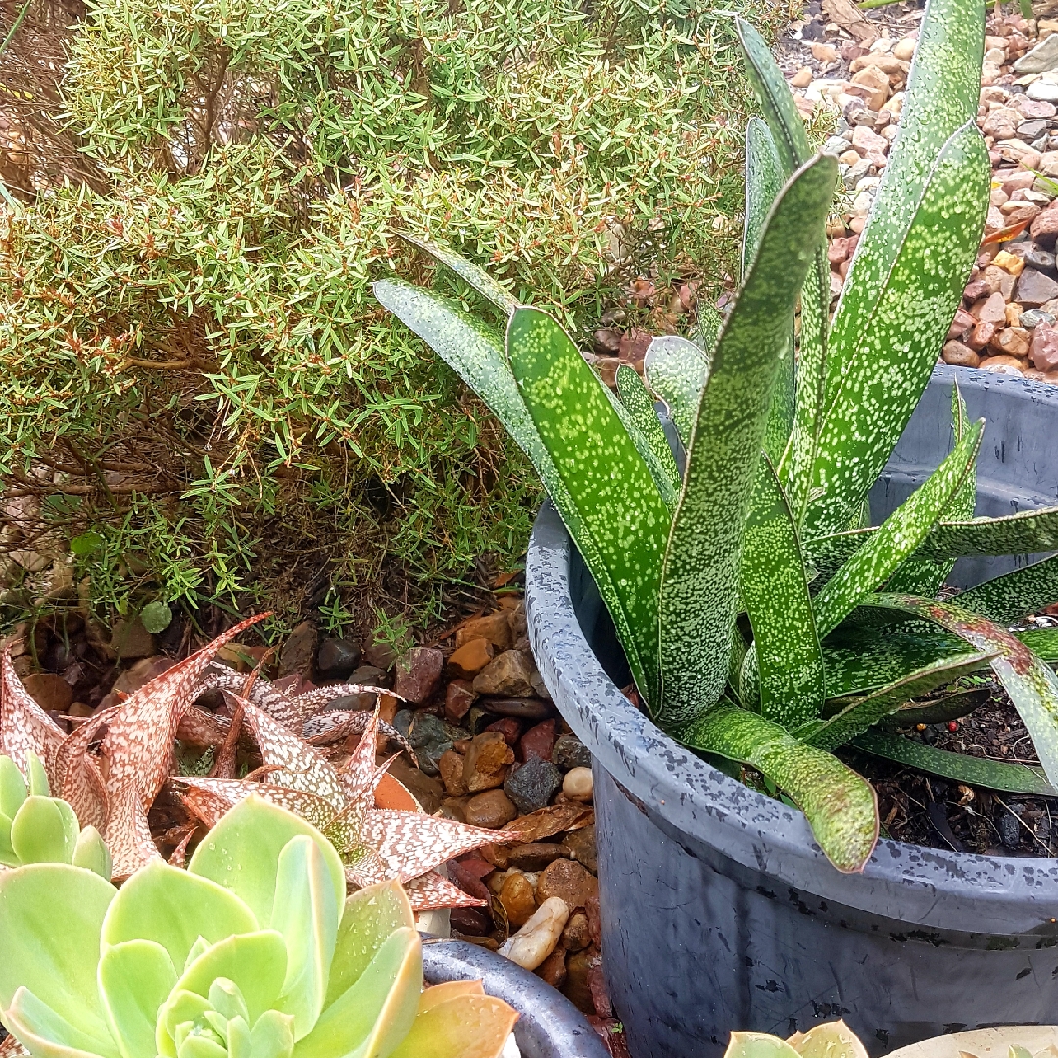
Query: Please tell me whether the spot at (845, 418) or the pebble at pixel (538, 935) is farther from the camera.
Result: pebble at pixel (538, 935)
Query: What distance is the spot at (924, 899) from the camera at, in inches?
Result: 18.0
Query: What's the depth to the spot at (288, 353), in inches?
Result: 23.6
Query: Along the viewing direction, how far away is the spot at (1017, 816), in inches?
Result: 23.2
